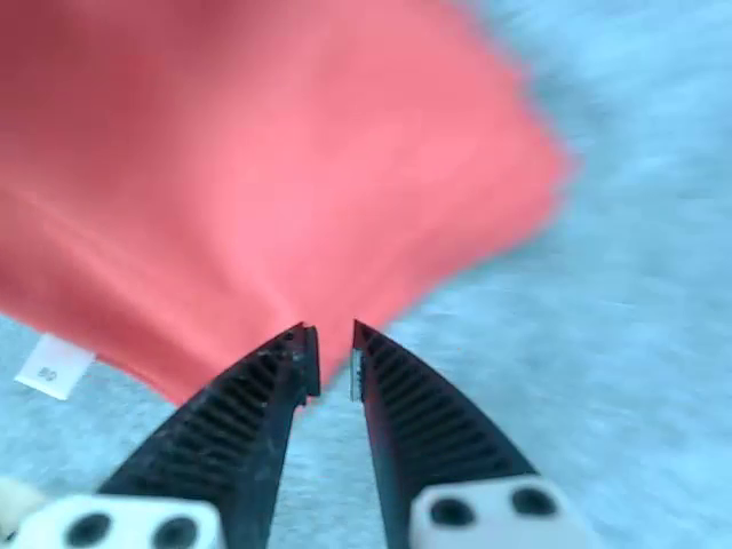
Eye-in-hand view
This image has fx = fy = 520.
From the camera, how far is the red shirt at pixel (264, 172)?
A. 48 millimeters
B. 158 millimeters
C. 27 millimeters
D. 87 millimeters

B.

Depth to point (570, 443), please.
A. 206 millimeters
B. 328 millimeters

A.

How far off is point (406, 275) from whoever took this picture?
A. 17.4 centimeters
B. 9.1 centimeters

A.

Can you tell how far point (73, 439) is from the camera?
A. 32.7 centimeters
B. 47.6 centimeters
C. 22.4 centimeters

C.

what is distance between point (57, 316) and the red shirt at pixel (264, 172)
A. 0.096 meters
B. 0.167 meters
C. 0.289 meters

A.

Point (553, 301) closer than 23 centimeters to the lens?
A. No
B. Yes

B.

